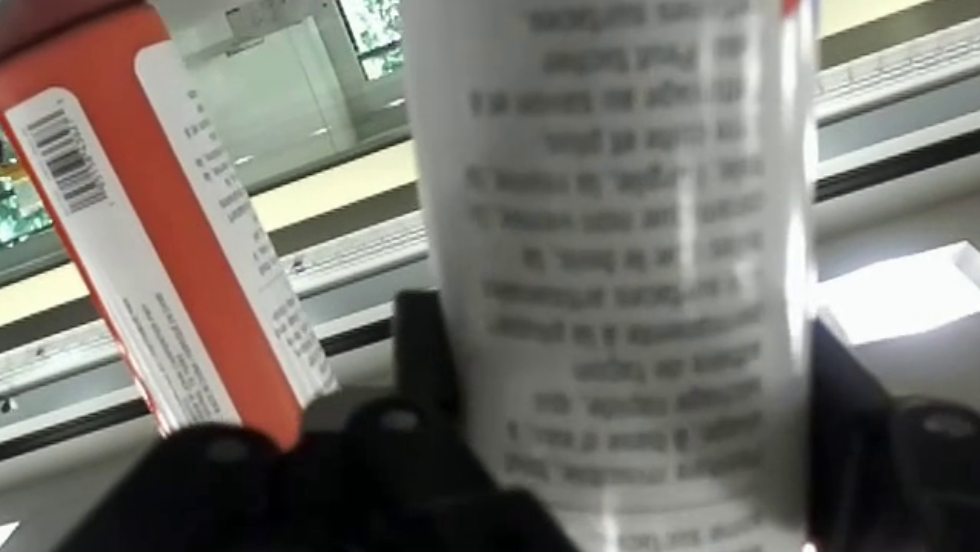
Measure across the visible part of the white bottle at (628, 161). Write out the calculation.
Real size ≈ 4.5 cm
Edges: (418, 156), (811, 166)
Apparent size = sqrt((811 - 418)^2 + (166 - 156)^2) = 393 px
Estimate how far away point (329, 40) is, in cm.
528.7
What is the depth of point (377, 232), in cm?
447.8
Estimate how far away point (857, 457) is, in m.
0.13
